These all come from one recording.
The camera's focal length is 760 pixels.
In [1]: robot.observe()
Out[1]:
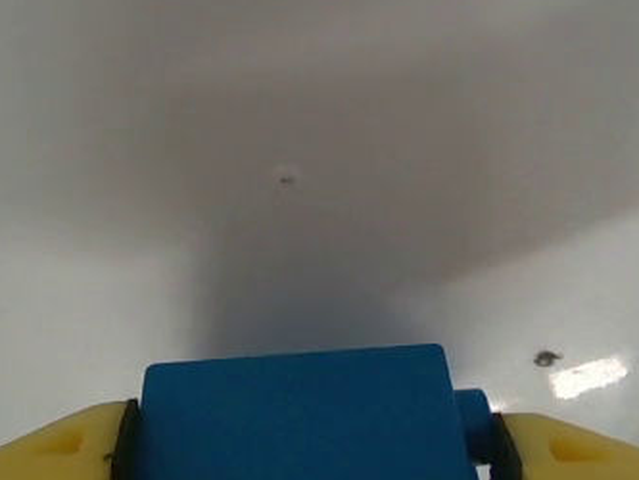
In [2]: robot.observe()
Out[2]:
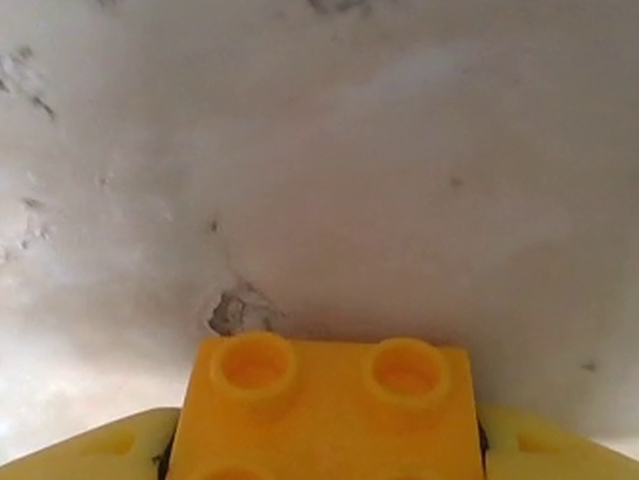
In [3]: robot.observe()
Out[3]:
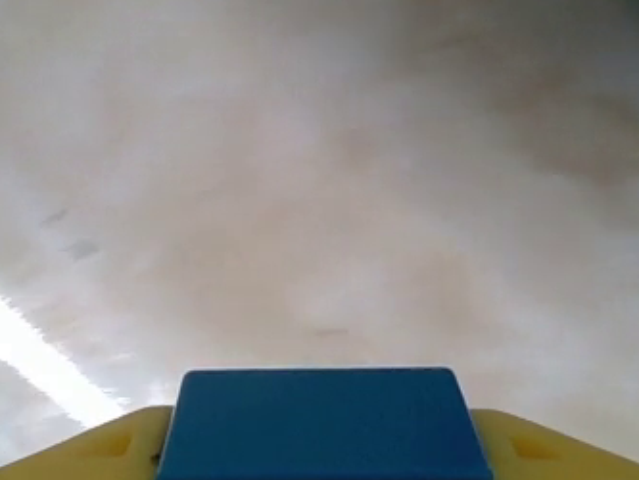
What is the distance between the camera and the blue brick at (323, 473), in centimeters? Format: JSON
{"value_cm": 7.1}

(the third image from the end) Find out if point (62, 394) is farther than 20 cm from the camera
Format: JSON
{"value": false}

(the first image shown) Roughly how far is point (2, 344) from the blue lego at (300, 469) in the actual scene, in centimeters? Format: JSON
{"value_cm": 5.9}

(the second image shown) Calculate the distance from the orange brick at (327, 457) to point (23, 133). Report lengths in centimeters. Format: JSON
{"value_cm": 4.9}

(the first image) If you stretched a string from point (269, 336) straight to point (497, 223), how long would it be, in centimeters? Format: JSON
{"value_cm": 3.9}

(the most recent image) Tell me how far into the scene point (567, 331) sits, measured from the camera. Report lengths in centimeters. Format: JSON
{"value_cm": 19.2}

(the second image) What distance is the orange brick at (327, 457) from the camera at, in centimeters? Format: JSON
{"value_cm": 7.7}

